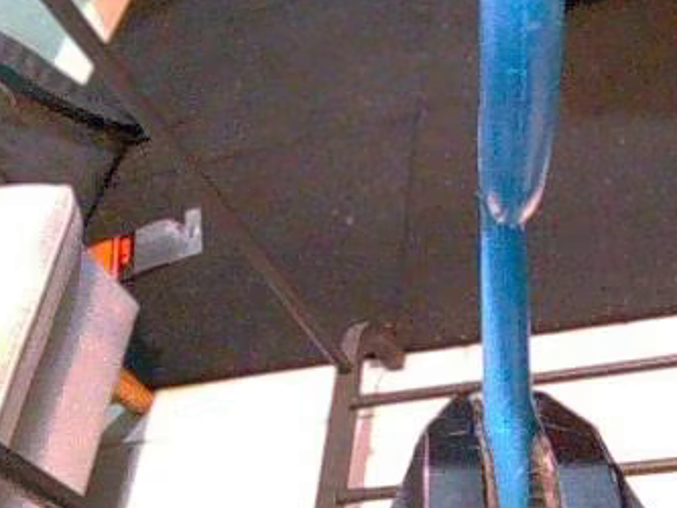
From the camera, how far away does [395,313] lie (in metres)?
1.07

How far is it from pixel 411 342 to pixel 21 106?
30.72 inches

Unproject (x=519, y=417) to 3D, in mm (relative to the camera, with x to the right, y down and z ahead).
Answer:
(19, 17, 85)

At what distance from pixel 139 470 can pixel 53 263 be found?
34.4cm

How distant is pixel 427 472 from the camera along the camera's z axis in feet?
0.28

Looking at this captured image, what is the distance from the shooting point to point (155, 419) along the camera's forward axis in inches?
45.71

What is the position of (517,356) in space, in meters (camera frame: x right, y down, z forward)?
(0.018, 0.011, 0.083)

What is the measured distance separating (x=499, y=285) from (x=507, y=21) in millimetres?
25

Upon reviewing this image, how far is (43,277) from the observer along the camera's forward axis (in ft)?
2.97

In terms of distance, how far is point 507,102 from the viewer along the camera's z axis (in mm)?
73

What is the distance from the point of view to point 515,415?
0.09 m

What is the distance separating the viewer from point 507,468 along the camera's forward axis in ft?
0.28

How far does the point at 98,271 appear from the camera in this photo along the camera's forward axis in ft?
3.35

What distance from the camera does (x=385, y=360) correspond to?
1.00 m

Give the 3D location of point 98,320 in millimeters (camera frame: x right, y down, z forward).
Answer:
(-278, 79, 992)
